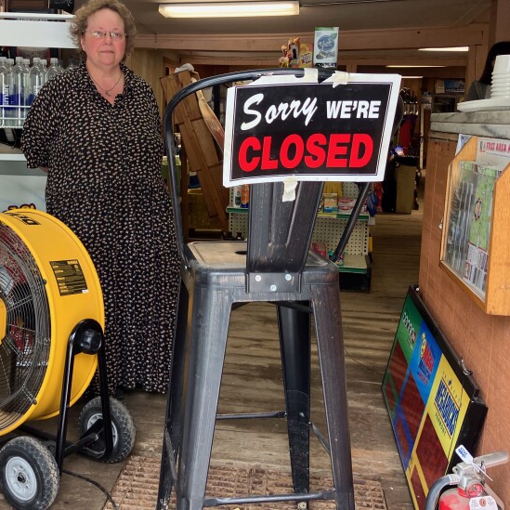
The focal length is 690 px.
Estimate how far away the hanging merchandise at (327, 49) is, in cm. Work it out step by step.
Edges: (327, 27), (324, 68)
Physical span: about 25.0 cm
Span in the image = sqrt((327 - 324)^2 + (68 - 27)^2) = 41 px
Distance = focal length * physical span / span in the image = 690 * 25.0 / 41 = 420.7 cm
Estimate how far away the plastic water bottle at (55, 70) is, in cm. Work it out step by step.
Edges: (54, 57), (49, 80)
Physical span: about 12.0 cm
Span in the image = sqrt((54 - 49)^2 + (80 - 57)^2) = 24 px
Distance = focal length * physical span / span in the image = 690 * 12.0 / 24 = 345.0 cm
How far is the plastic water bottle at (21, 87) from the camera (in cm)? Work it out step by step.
Edges: (20, 56), (20, 125)
Physical span: about 34.6 cm
Span in the image = 125 - 56 = 69 px
Distance = focal length * physical span / span in the image = 690 * 34.6 / 69 = 346.0 cm
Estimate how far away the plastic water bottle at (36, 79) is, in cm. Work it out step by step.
Edges: (33, 58), (31, 105)
Physical span: about 24.1 cm
Span in the image = sqrt((33 - 31)^2 + (105 - 58)^2) = 47 px
Distance = focal length * physical span / span in the image = 690 * 24.1 / 47 = 353.8 cm
